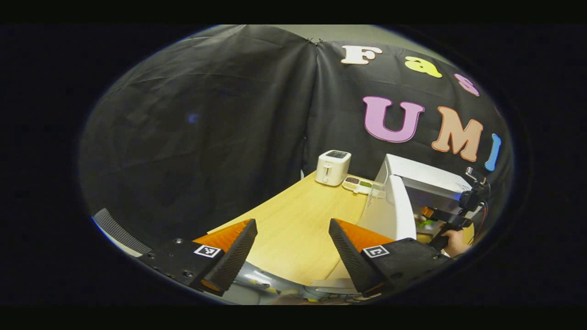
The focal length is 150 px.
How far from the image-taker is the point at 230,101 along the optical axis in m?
0.466

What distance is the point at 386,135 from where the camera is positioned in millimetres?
614

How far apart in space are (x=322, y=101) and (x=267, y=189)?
65.0cm

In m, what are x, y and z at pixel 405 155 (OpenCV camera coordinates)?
(0.571, -0.074, 0.578)

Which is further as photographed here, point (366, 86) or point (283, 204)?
point (366, 86)

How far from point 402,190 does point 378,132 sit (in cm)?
53.2

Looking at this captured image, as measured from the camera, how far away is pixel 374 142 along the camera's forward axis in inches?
26.28

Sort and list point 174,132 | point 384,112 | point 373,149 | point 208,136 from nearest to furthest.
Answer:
point 174,132
point 208,136
point 384,112
point 373,149

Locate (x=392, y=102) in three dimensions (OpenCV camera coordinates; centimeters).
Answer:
(49.6, -37.1, 53.1)

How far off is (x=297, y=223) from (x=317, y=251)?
0.383 feet

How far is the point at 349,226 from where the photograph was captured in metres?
0.118

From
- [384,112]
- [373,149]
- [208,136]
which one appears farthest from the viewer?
[373,149]

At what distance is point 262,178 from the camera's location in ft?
2.365

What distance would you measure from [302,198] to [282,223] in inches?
6.31

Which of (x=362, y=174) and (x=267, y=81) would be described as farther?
(x=362, y=174)

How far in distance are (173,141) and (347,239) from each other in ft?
1.769

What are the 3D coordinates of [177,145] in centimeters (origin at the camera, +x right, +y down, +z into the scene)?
(-39.0, -8.5, 37.6)

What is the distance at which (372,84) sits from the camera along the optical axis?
0.557m

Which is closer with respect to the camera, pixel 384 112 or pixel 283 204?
pixel 283 204

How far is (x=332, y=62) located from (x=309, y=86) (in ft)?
0.788

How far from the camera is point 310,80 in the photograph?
69.2 cm

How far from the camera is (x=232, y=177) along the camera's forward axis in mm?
588

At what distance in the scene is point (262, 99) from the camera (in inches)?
21.98
